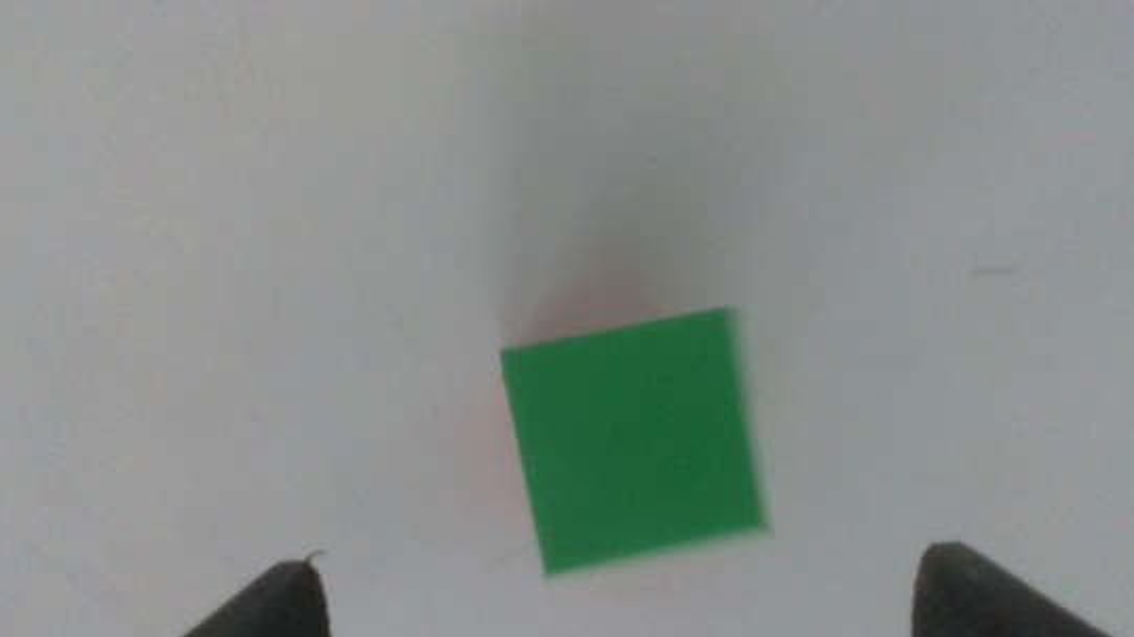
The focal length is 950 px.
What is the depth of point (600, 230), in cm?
29.9
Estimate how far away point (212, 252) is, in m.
0.292
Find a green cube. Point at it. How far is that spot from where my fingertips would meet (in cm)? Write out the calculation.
Where the fingertips would meet: pixel (629, 613), depth ≈ 11.9 cm
Green cube: pixel (628, 391), depth ≈ 19.8 cm
Ahead = object depth - fingertip depth = 19.8 - 11.9 = 7.9 cm
Right of the fingertips ≈ 0.2 cm
Down from the fingertips ≈ -2.7 cm
Straight-line distance = √(ahead² + right² + down²) = √(7.9² + 0.2² + (-2.7)²) = 8.4 cm
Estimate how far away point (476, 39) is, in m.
0.293
